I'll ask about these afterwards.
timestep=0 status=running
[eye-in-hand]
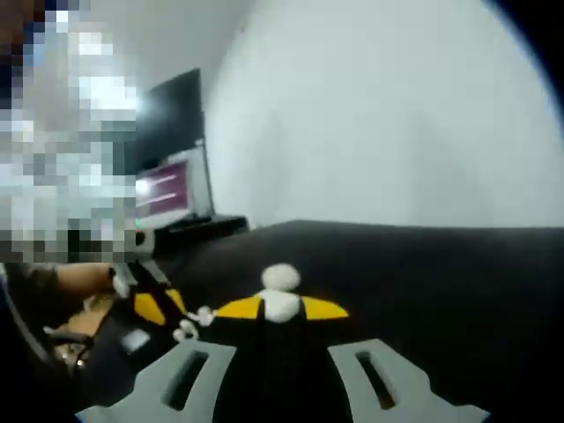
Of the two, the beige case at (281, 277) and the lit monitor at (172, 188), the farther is the lit monitor.
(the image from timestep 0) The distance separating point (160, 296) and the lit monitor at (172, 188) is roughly 0.597 m.
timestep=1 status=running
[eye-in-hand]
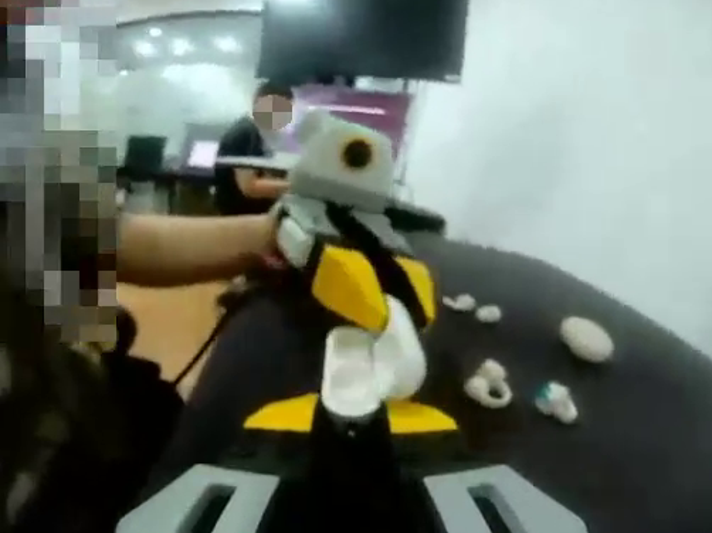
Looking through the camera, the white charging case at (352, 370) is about 0.110 m away.
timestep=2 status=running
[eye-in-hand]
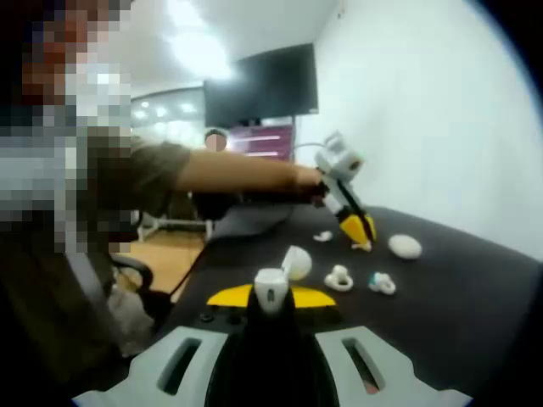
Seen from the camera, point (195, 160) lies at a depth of 0.275 m.
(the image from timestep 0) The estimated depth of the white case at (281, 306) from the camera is 0.175 m.
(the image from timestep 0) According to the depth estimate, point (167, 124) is 0.593 m from the camera.
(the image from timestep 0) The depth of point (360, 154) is 0.519 m.
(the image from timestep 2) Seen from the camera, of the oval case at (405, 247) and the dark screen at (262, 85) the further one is the dark screen.
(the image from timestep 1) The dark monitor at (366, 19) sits 0.579 m from the camera.
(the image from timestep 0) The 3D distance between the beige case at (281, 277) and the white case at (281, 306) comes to 0.065 m.
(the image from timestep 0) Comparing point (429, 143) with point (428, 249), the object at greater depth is point (429, 143).
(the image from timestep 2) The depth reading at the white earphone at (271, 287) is 0.098 m.
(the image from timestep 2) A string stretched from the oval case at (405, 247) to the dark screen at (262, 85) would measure 0.809 m.
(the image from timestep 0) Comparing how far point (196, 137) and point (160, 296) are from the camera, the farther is point (196, 137).
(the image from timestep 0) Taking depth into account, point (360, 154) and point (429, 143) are 0.226 m apart.
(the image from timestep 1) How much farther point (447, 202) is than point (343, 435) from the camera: 1.233 m.
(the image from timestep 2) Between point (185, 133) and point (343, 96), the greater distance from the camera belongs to point (185, 133).
